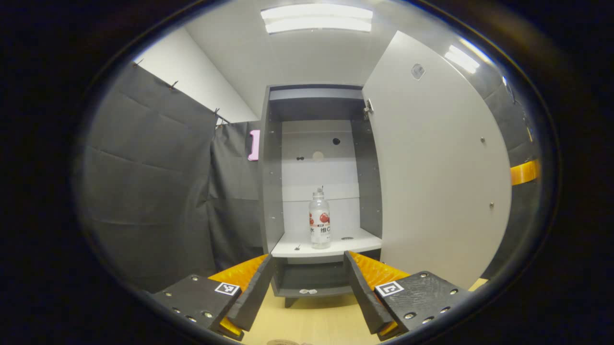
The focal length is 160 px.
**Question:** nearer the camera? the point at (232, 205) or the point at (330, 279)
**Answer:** the point at (330, 279)

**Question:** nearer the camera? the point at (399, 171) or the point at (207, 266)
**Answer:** the point at (399, 171)

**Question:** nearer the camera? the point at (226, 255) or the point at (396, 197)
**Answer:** the point at (396, 197)

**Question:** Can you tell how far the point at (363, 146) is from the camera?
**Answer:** 25.8 inches

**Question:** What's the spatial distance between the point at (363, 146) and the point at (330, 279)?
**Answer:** 27.0 inches

